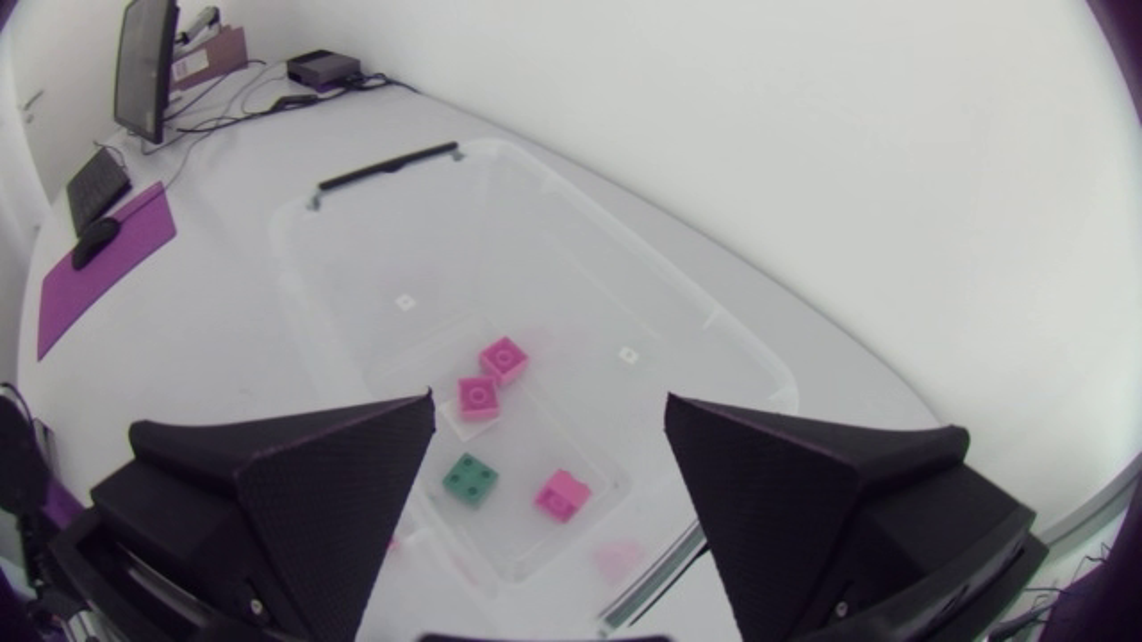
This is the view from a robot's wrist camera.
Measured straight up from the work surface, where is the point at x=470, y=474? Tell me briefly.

Its height is 0.9 inches.

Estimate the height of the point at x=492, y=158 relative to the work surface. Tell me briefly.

Its height is 6.5 inches.

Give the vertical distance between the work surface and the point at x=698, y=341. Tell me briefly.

Its height is 6.1 inches.

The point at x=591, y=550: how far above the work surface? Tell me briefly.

Its height is 0.0 inches.

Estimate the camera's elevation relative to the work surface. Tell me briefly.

It's 12.6 inches up.

